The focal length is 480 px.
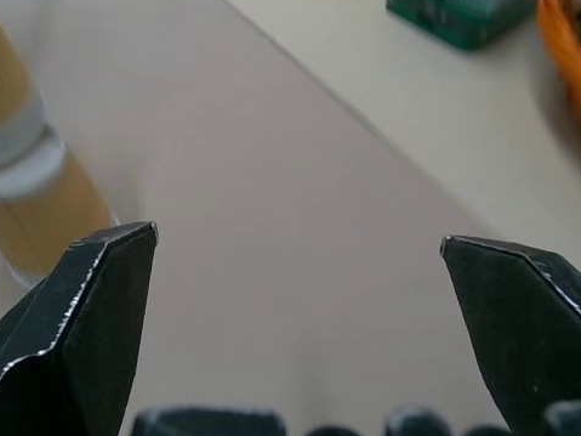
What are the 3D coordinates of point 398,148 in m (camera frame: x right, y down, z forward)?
(0.082, -0.053, 0.370)

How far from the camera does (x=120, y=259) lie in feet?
0.25

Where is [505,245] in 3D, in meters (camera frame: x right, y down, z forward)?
(0.037, 0.005, 0.085)

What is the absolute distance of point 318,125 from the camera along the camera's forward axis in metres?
0.38

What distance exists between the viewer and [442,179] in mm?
353

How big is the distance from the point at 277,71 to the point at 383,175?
14.2cm

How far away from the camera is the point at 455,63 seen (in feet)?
1.43

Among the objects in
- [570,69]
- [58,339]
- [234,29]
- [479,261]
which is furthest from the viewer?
[234,29]

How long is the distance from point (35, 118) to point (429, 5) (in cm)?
35.6

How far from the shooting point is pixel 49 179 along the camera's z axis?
22.7cm

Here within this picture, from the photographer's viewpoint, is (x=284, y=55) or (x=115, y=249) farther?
(x=284, y=55)

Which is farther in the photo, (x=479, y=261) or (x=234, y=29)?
(x=234, y=29)

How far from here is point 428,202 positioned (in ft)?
1.11

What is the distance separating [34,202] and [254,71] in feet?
0.80

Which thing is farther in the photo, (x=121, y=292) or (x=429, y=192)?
(x=429, y=192)

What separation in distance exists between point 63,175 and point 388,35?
1.121ft

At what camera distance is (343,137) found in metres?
0.37

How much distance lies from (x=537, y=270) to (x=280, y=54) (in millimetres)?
396

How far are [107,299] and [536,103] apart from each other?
1.380ft

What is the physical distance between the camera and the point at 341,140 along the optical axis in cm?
37.2

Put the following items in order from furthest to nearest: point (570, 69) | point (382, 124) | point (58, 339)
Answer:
point (382, 124) → point (570, 69) → point (58, 339)

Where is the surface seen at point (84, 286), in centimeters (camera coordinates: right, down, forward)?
(-2.8, 0.9, 6.5)

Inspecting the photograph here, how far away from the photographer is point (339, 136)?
374 mm
